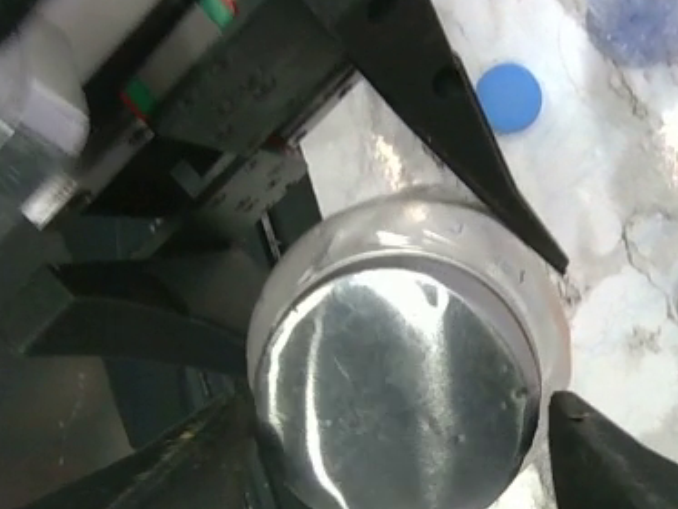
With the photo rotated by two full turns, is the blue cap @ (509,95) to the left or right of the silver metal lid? Right
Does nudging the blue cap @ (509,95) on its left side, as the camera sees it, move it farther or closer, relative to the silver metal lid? Farther
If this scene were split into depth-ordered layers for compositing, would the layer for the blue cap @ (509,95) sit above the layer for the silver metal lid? No
